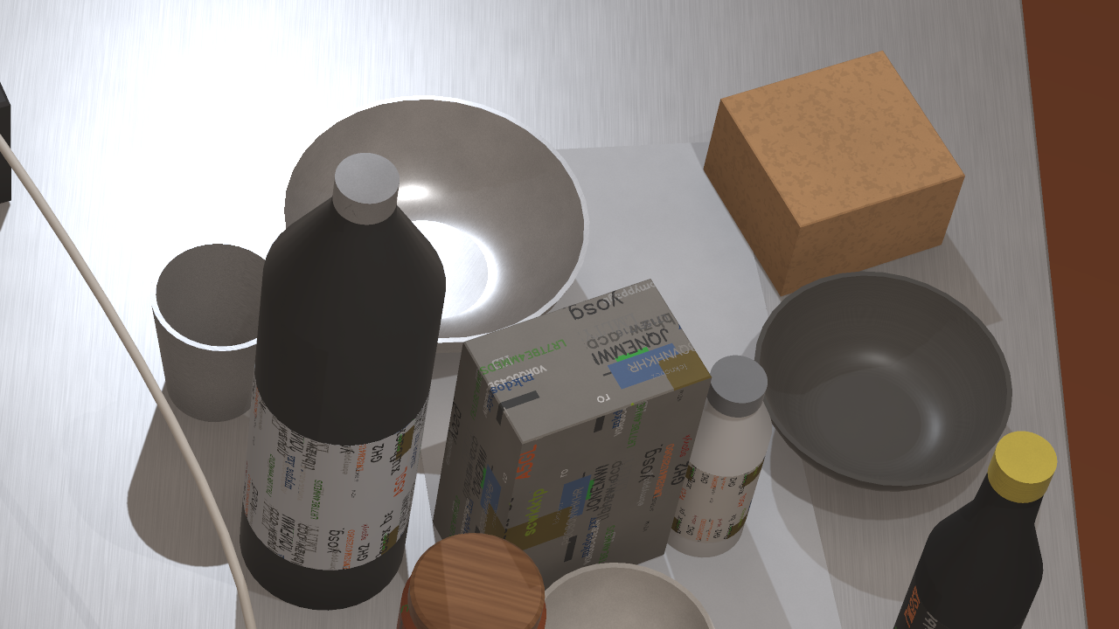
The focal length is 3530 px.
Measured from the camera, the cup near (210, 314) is 1.92 metres away.
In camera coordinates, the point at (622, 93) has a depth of 2.08 metres.
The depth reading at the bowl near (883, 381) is 1.98 metres.
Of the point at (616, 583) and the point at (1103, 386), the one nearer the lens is the point at (616, 583).
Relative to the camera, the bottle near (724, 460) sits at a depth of 1.82 metres.
